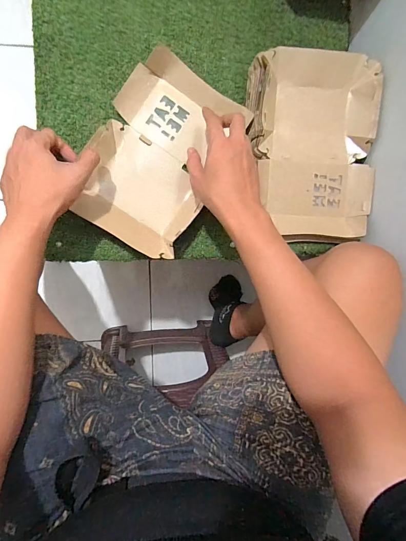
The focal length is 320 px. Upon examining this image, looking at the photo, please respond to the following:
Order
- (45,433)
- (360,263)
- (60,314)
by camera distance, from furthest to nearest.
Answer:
1. (60,314)
2. (360,263)
3. (45,433)

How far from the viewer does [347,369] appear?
338 mm

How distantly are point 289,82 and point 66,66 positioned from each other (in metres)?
0.352

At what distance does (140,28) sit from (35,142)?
0.885 ft

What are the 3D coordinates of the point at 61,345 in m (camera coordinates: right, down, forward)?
(-0.185, 0.098, 0.420)

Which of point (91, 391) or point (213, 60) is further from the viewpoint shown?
point (213, 60)

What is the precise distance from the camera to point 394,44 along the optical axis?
504 mm

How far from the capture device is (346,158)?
21.65 inches

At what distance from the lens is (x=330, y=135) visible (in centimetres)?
54.9

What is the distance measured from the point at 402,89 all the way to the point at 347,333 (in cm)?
40.7

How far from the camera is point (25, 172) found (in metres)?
0.387

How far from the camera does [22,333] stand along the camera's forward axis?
343 mm

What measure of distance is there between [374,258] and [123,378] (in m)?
0.411

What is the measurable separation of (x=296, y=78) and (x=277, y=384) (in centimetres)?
47.9

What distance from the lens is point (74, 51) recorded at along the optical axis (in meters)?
0.492

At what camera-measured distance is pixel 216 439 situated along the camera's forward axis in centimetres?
43.0

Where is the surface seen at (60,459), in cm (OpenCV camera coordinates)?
(-16.2, 21.4, 36.4)

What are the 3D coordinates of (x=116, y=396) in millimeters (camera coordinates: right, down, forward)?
(-122, 177, 452)

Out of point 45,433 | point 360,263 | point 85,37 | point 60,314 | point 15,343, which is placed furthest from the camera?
point 60,314

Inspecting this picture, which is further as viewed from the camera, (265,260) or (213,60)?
(213,60)

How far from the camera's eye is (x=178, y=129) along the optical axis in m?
0.522

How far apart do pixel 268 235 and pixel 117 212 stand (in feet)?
0.779
